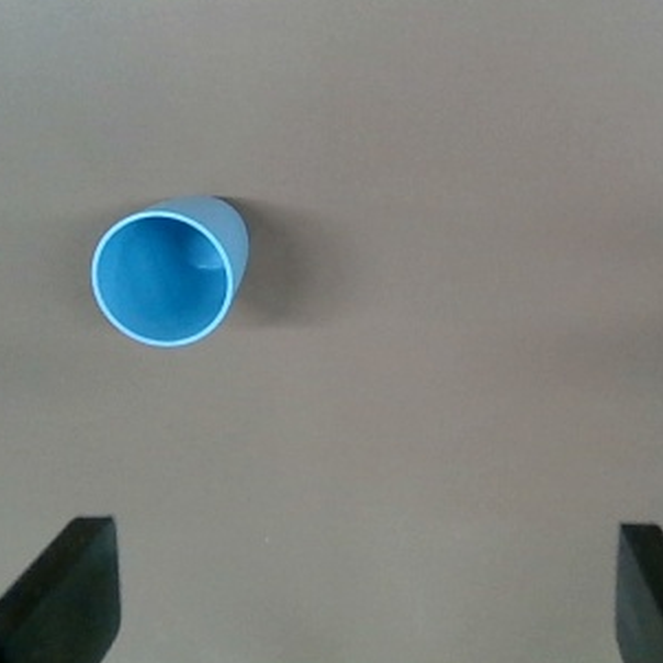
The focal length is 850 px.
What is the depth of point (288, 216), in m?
0.572
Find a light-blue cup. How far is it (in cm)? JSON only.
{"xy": [170, 264], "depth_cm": 55.2}
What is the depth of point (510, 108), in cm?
55.6
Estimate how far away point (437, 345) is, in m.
0.595
